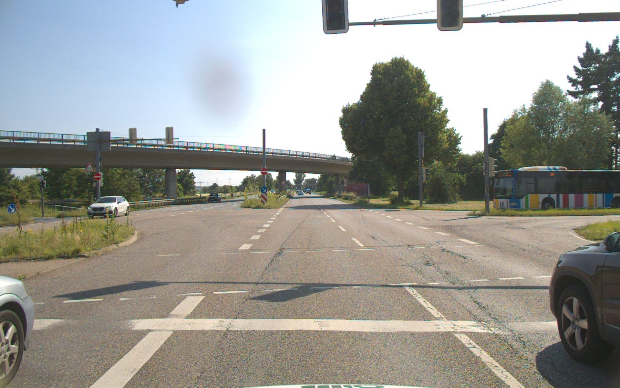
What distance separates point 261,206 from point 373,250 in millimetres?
31181

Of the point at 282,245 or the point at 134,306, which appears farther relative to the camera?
the point at 282,245

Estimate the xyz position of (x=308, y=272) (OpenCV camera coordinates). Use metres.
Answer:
(-0.13, 1.46, 9.84)

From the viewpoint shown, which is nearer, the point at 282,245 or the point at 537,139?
the point at 282,245

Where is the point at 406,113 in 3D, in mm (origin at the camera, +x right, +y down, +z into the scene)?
(9213, -7443, 52873)

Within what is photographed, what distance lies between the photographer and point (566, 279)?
516 cm

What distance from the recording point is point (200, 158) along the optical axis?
251 ft

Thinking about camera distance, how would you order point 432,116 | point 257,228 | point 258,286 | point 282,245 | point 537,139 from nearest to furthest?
point 258,286
point 282,245
point 257,228
point 537,139
point 432,116

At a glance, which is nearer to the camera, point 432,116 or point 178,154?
point 432,116

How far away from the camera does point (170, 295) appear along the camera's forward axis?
7714 mm

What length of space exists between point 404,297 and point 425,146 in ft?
151

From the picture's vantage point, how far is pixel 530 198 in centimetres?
3518

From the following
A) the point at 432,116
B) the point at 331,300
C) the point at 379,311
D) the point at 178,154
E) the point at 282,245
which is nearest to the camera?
the point at 379,311

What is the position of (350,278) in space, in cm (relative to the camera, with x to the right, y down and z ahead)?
(63, 146, 918)

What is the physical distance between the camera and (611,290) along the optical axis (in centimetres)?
432

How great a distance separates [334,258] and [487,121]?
2415 cm

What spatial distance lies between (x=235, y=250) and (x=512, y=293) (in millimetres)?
7381

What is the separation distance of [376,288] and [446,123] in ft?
171

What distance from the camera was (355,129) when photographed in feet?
179

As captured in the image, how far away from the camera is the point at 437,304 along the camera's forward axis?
7133 millimetres

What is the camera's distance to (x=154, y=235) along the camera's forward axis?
1778 centimetres

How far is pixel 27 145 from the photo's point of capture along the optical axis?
52806 mm

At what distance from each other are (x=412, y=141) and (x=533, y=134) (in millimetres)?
11523
